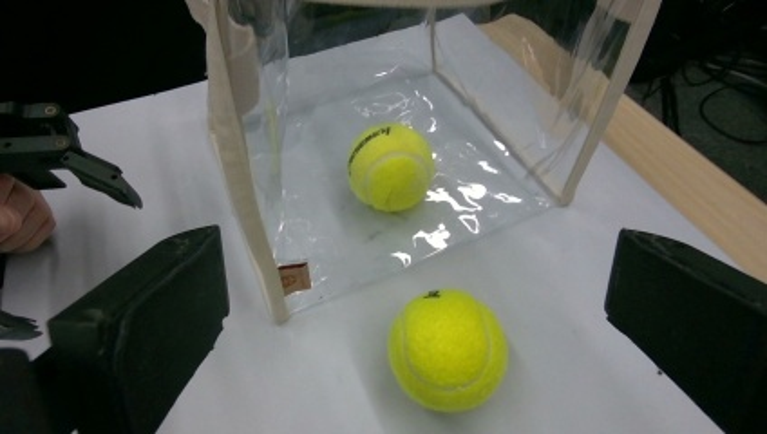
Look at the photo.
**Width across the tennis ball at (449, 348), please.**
6.2 cm

